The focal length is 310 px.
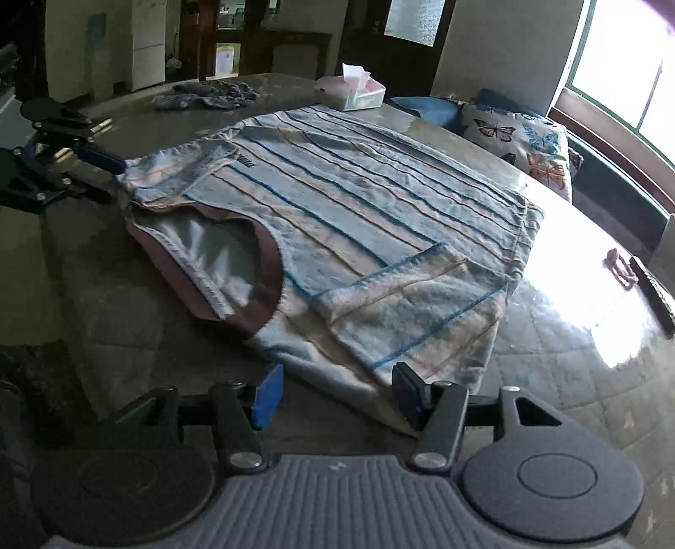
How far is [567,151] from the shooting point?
46.36 inches

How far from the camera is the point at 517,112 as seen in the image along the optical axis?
127.5 centimetres

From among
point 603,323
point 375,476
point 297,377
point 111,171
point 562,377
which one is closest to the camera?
point 375,476

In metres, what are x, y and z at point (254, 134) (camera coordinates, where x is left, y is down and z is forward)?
(0.111, -0.212, 0.370)

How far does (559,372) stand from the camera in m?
0.202

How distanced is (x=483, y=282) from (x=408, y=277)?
0.069 metres

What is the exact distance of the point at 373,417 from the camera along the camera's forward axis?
16.2cm

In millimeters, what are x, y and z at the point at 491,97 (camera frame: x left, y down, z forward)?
(-914, -1159, 1428)

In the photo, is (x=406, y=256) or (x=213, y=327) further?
(x=406, y=256)

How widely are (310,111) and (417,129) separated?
206 mm

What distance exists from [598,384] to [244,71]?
351.0 centimetres

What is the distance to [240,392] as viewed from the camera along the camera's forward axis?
99 millimetres

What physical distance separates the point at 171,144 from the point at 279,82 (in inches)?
18.09

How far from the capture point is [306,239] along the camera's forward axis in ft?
0.809

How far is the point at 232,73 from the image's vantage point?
11.393 ft

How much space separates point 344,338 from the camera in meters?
0.189

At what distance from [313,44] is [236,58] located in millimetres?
2292

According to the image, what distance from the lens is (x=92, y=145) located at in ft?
0.648

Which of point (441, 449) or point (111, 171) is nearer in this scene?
point (441, 449)

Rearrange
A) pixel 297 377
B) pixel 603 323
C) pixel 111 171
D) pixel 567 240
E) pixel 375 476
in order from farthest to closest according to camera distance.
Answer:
pixel 567 240 > pixel 603 323 > pixel 111 171 > pixel 297 377 > pixel 375 476

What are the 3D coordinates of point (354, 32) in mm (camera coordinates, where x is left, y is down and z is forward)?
(-132, -2094, 1866)

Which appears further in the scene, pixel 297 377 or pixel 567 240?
pixel 567 240

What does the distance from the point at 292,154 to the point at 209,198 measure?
14.0 cm
